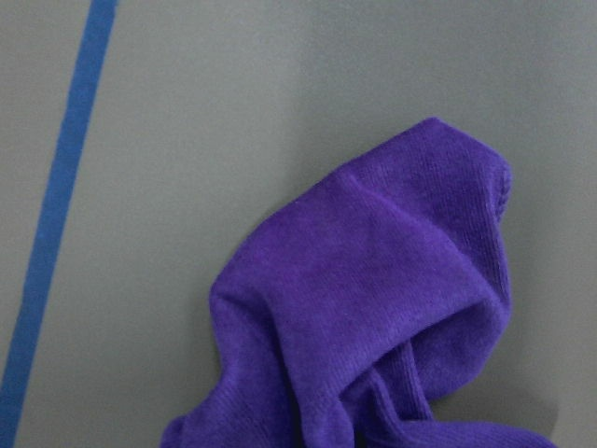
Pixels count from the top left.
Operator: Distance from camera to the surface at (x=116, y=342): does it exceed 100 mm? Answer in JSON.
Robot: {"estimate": true}
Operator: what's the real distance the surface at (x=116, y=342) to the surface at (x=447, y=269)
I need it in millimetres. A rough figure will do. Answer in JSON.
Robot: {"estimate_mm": 128}
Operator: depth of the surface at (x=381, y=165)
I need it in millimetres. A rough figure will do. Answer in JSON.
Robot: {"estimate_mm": 157}
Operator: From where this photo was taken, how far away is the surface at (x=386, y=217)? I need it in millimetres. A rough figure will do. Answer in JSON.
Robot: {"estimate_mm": 152}
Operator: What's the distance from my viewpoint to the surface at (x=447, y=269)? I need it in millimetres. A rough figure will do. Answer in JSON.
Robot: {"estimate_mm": 143}
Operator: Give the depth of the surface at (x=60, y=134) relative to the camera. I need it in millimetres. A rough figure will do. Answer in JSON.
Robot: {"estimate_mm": 165}
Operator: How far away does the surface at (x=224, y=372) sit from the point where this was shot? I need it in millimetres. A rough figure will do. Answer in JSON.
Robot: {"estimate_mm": 151}
